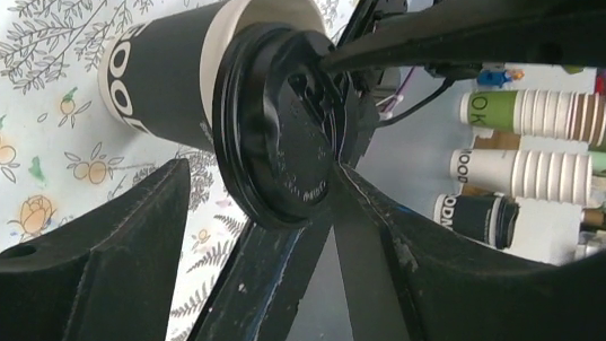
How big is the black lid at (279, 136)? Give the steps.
Physical span ~ 8.1 cm
Endpoints: (279, 24), (279, 227)
Span in pixels = 227 - 24 = 203 px
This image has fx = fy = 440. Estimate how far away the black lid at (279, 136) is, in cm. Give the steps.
Depth = focal length * physical span / span in pixels = 440 * 8.1 / 203 = 17.6 cm
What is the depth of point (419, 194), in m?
0.712
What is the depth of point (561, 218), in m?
2.054
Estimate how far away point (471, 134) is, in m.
0.947
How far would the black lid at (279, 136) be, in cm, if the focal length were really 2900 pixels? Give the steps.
Depth = focal length * physical span / span in pixels = 2900 * 8.1 / 203 = 115.7 cm
